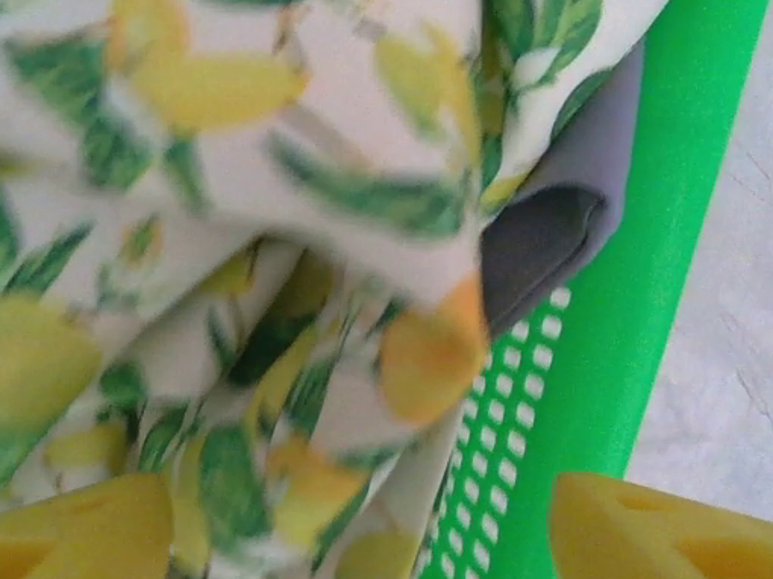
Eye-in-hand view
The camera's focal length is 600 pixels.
Q1. The green plastic basket near [635, 293] sits toward which compass direction, west or east, if this photo was taken with the camera level and looking south?
A1. west

Q2. Which half of the picture (left or right) would you mask so that the white lemon-print skirt near [184, 187] stays visible?
A2. right

